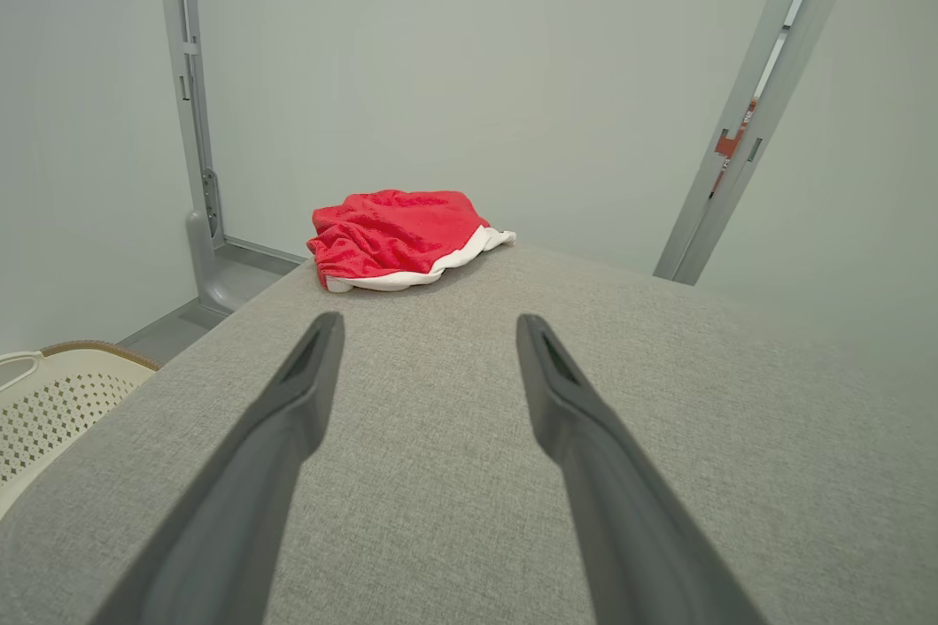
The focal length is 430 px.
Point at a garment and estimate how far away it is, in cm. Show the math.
Location: (399, 235)
Opposite edges: (311, 251), (490, 226)
Size in the image = sqrt((490 - 311)**2 + (251 - 226)**2) = 181 px
True size ~ 17.9 cm
Distance = focal length * true size / size in the image = 430 * 17.9 / 181 = 42.5 cm
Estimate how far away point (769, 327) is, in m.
0.389
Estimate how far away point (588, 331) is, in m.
0.346
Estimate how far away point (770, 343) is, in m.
0.362
